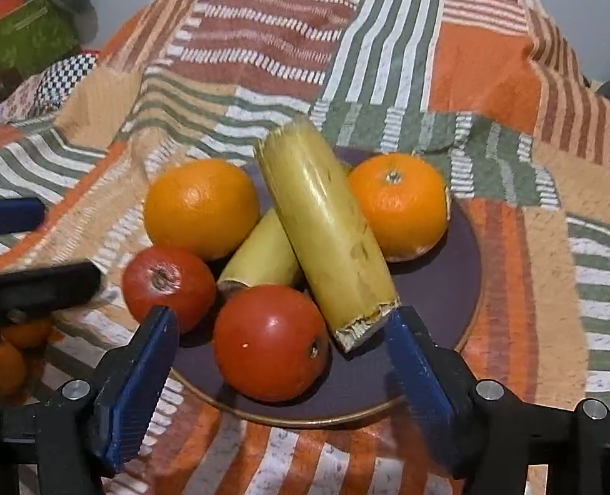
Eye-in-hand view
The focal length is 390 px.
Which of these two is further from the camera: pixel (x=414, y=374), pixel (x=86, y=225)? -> pixel (x=86, y=225)
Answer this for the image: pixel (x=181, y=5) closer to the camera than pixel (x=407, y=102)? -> No
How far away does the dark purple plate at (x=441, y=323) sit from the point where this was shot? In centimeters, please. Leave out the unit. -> 17.9
